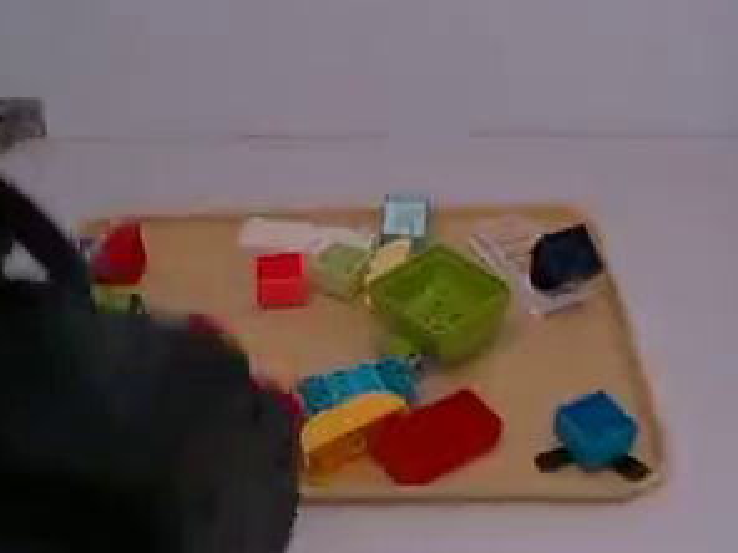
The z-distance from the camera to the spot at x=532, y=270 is 625 millimeters.
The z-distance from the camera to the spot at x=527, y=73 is 798 millimeters.
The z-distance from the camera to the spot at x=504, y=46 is 783 millimeters.
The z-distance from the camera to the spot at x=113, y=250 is 669 millimeters.
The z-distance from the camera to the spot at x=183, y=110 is 827 millimeters.
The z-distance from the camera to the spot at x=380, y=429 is 527 millimeters.
